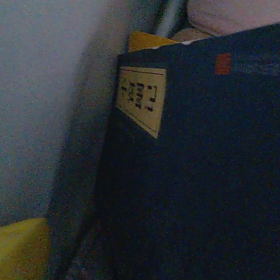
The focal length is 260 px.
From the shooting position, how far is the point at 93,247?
17.4 cm

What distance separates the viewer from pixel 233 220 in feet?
0.245

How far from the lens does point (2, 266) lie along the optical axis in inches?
2.54

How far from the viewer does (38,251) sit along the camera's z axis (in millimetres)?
86

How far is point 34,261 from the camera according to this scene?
0.271ft

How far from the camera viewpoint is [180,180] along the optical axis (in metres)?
0.096
